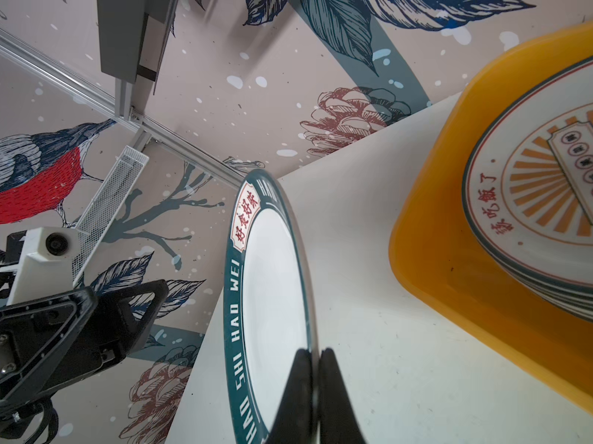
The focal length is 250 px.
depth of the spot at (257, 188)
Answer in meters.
0.178 m
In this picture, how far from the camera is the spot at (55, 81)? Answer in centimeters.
64.0 cm
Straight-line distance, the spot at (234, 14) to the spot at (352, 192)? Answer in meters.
0.327 m
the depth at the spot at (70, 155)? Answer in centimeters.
65.8 cm
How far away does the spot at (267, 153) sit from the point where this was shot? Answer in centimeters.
69.6 cm
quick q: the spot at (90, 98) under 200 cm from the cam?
yes
